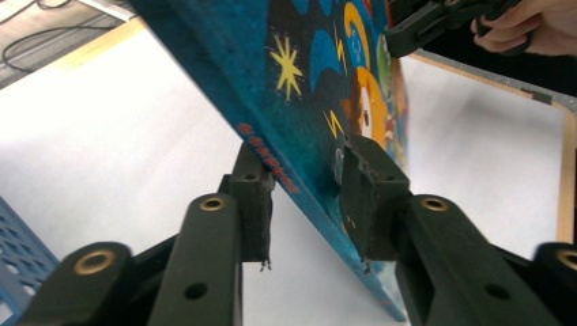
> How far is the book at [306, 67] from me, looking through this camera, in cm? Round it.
10
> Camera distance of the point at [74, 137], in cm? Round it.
29
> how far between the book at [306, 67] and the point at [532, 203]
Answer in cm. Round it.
27
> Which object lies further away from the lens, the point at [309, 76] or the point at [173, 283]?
point at [309, 76]
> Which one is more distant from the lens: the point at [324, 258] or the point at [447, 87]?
point at [447, 87]
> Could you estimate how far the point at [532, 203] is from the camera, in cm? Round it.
26
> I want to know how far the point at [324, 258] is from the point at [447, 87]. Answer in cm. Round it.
25
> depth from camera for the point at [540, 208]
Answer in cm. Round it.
25
